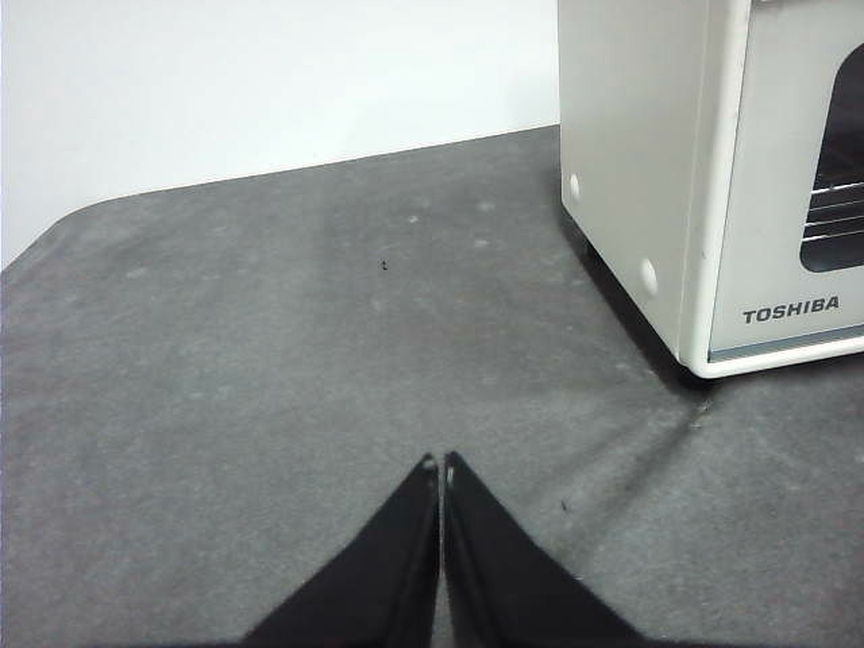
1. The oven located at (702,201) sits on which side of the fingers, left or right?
right
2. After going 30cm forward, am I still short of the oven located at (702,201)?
no
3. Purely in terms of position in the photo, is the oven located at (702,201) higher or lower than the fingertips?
higher
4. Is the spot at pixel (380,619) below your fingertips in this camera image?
yes
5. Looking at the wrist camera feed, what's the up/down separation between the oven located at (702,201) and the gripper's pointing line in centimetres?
3.3 up
